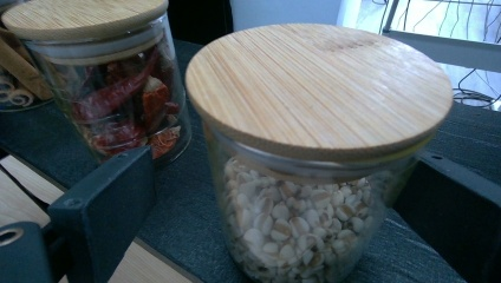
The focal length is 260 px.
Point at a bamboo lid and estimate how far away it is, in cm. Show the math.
Pixel: (320, 92)
Edges: (185, 83), (452, 102)
Span in the image = √((452 - 185)² + (102 - 83)²) = 268 px
True span ≈ 5.7 cm
Distance = focal length × true span / span in the image = 260 × 5.7 / 268 = 5.5 cm
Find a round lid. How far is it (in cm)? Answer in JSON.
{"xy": [40, 20], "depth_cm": 9.2}
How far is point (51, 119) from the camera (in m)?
0.178
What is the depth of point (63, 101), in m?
0.113
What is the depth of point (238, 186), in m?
0.064
